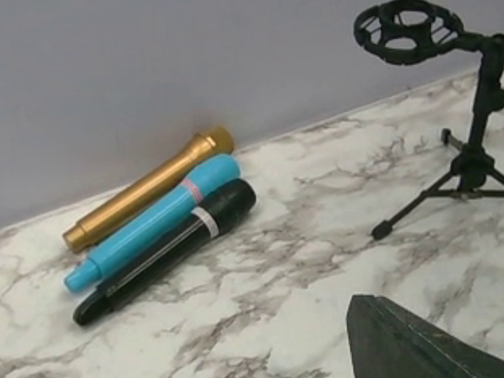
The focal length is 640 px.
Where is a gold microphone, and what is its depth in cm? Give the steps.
Pixel: (211, 143)
Endpoints: (66, 243), (227, 133)
Size in pixels = sqrt((227 - 66)^2 + (243 - 133)^2) = 195 px
Actual size: about 22.9 cm
Depth = focal length * actual size / size in pixels = 640 * 22.9 / 195 = 75.2 cm
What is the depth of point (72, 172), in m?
0.742
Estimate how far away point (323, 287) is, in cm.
63.3
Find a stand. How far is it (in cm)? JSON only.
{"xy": [405, 31], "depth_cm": 59.7}
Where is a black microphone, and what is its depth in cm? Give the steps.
Pixel: (226, 208)
Endpoints: (83, 325), (250, 186)
Size in pixels = sqrt((250 - 83)^2 + (325 - 186)^2) = 217 px
Actual size: about 23.1 cm
Depth = focal length * actual size / size in pixels = 640 * 23.1 / 217 = 68.1 cm
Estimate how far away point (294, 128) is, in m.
0.821
